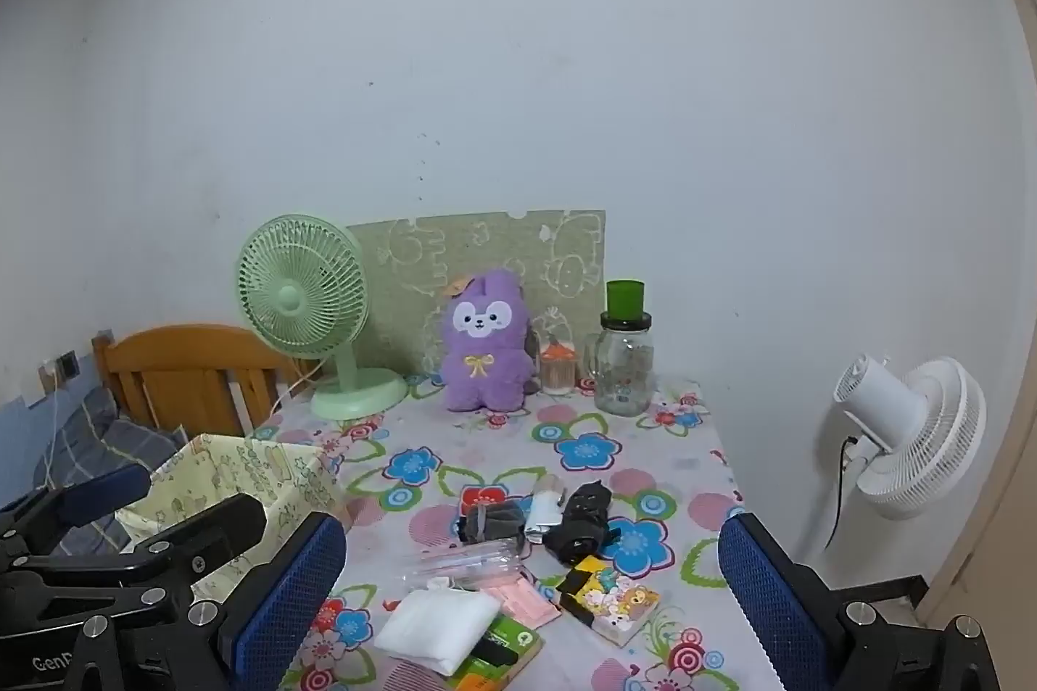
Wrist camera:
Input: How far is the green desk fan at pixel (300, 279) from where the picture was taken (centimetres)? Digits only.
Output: 52.3
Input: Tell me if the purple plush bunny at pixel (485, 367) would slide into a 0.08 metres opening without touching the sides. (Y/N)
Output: N
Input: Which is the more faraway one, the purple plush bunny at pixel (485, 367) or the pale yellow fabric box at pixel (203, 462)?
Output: purple plush bunny
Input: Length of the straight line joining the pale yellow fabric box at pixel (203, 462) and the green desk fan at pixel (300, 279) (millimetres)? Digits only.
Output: 267
